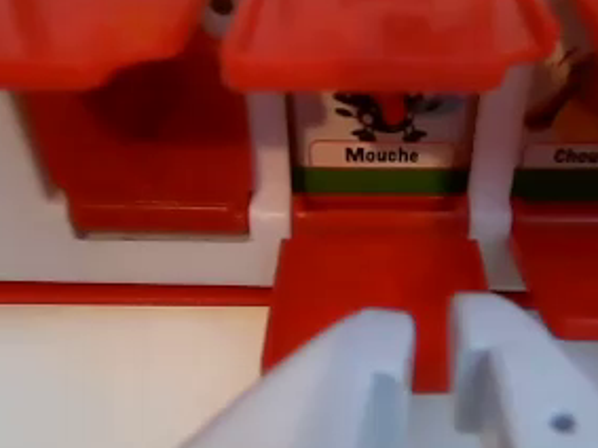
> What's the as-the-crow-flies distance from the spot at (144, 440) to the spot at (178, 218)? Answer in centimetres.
They're about 4 cm apart.
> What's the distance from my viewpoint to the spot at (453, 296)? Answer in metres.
0.08 m from the camera.
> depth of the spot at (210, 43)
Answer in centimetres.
The spot at (210, 43) sits about 9 cm away.
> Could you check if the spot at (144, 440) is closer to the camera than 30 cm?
Yes
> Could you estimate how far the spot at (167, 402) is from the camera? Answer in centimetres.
I'd say 13 cm.
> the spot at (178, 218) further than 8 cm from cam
Yes
